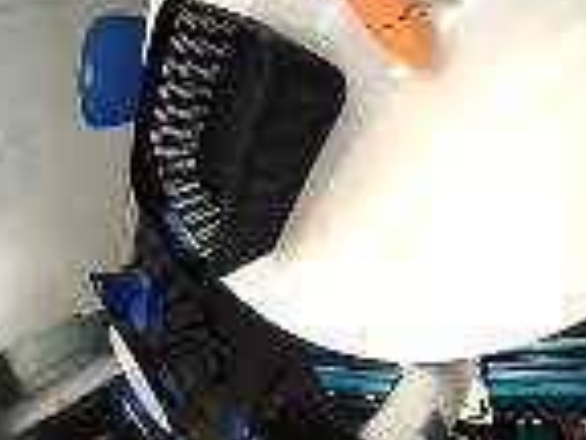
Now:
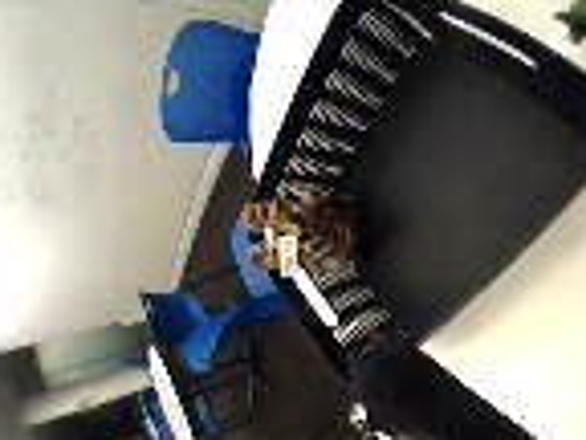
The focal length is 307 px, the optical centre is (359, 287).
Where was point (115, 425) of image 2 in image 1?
[97, 418]
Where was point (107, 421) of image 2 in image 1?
[88, 415]
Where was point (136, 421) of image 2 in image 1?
[115, 410]
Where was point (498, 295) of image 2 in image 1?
[303, 207]
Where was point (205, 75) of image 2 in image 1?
[113, 64]
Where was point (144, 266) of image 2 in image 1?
[91, 250]
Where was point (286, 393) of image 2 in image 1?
[242, 350]
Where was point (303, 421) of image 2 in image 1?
[261, 374]
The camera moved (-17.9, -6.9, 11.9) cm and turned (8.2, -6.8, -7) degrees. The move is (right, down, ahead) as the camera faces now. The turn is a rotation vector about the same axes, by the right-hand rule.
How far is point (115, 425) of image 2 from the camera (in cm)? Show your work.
Same point in image 1: (97, 418)
Lens distortion: too large to triangulate
Depth by eye: about 578.5 cm
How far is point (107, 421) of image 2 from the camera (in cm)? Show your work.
Same point in image 1: (88, 415)
Lens distortion: too large to triangulate
Depth by eye: about 570.1 cm
